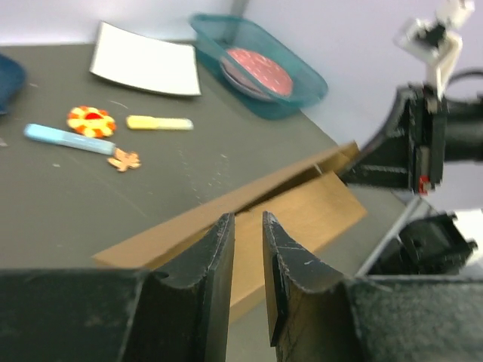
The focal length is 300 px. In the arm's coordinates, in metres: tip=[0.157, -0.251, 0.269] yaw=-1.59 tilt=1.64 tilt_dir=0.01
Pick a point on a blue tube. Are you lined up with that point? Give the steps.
Blue tube: pixel (38, 132)
Where the gripper would land if it went straight down: (163, 350)
Gap right in the picture ≈ -0.239 m
Gap up in the picture ≈ 0.251 m
Picture right, in the arm's axes = (cos(yaw), sin(yaw)) = (cos(-1.59), sin(-1.59)) = (-0.019, -1.000)
Picture up, in the arm's axes = (-sin(yaw), cos(yaw)) = (1.000, -0.019)
Move = gap right * picture right + gap up * picture up = -0.239 * (-0.019, -1.000) + 0.251 * (1.000, -0.019) = (0.256, 0.234) m
Goal = tip + move = (0.157, -0.251) + (0.256, 0.234) = (0.413, -0.017) m
Distance to move = sqrt(0.256^2 + 0.234^2) = 0.347 m
Lined up (within 0.02 m)? 0.347 >= 0.02, so no
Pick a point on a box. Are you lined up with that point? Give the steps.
Box: pixel (309, 200)
Where the gripper would land if it went straight down: (163, 350)
Gap right in the picture ≈ 0.093 m
Gap up in the picture ≈ 0.101 m
Picture right, in the arm's axes = (cos(yaw), sin(yaw)) = (cos(-1.59), sin(-1.59)) = (-0.019, -1.000)
Picture up, in the arm's axes = (-sin(yaw), cos(yaw)) = (1.000, -0.019)
Move = gap right * picture right + gap up * picture up = 0.093 * (-0.019, -1.000) + 0.101 * (1.000, -0.019) = (0.099, -0.095) m
Goal = tip + move = (0.157, -0.251) + (0.099, -0.095) = (0.256, -0.346) m
Distance to move = sqrt(0.099^2 + (-0.095)^2) = 0.137 m
Lined up (within 0.02 m)? 0.137 >= 0.02, so no
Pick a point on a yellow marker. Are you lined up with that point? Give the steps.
Yellow marker: pixel (136, 122)
Where the gripper would land if it went straight down: (163, 350)
Gap right in the picture ≈ -0.121 m
Gap up in the picture ≈ 0.341 m
Picture right, in the arm's axes = (cos(yaw), sin(yaw)) = (cos(-1.59), sin(-1.59)) = (-0.019, -1.000)
Picture up, in the arm's axes = (-sin(yaw), cos(yaw)) = (1.000, -0.019)
Move = gap right * picture right + gap up * picture up = -0.121 * (-0.019, -1.000) + 0.341 * (1.000, -0.019) = (0.343, 0.115) m
Goal = tip + move = (0.157, -0.251) + (0.343, 0.115) = (0.500, -0.136) m
Distance to move = sqrt(0.343^2 + 0.115^2) = 0.362 m
Lined up (within 0.02 m)? 0.362 >= 0.02, so no
